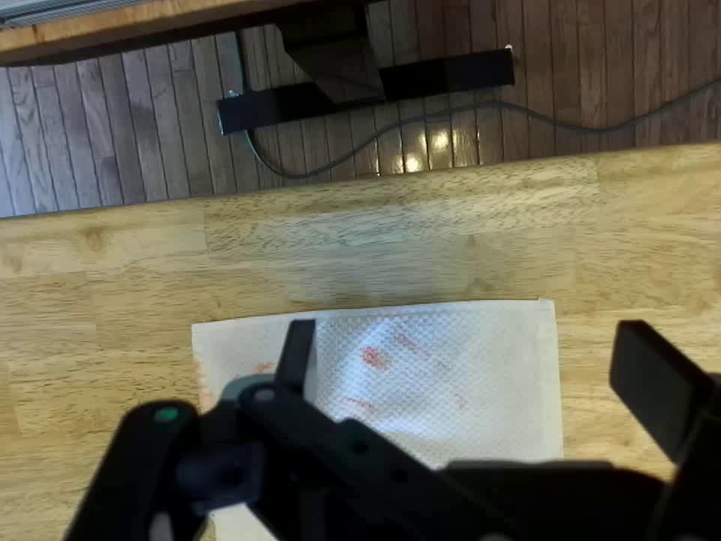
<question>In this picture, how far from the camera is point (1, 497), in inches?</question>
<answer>18.4 in</answer>
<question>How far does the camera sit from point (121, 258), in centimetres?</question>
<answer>42.1 cm</answer>
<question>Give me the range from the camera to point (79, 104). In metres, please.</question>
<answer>1.343 m</answer>
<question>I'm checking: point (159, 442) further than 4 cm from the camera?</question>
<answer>Yes</answer>
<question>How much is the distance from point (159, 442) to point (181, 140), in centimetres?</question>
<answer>134.4 cm</answer>
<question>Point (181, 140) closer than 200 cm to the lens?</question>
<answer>Yes</answer>
